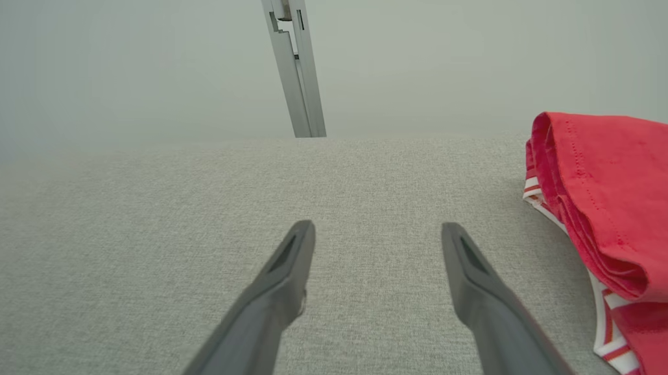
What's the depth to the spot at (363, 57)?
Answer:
Approx. 0.665m.
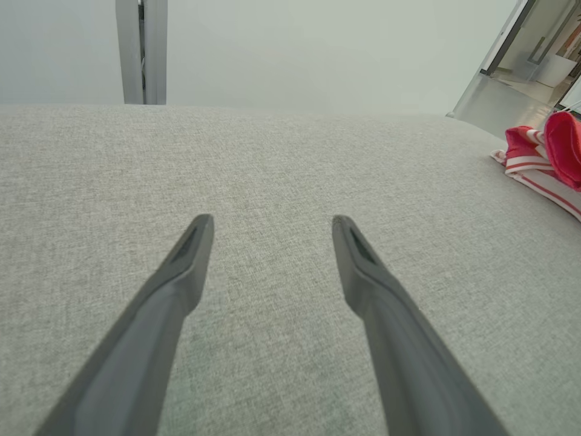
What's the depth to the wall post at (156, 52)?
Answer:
Approx. 0.484m.
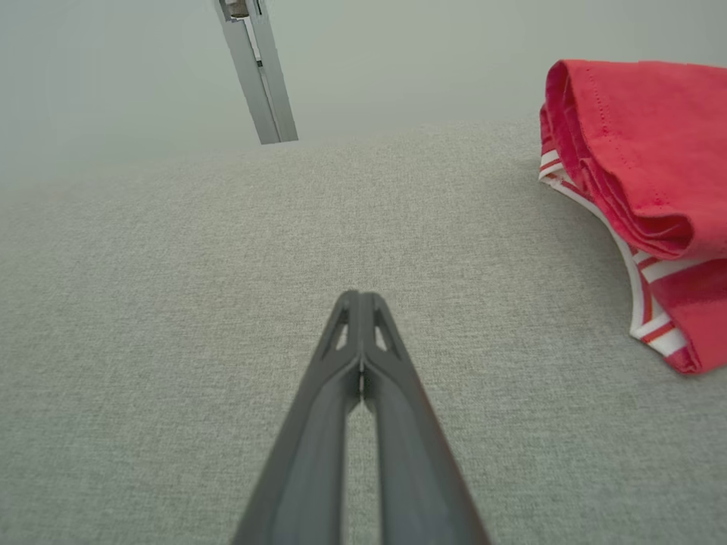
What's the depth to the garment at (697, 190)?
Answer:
Approx. 0.172m.
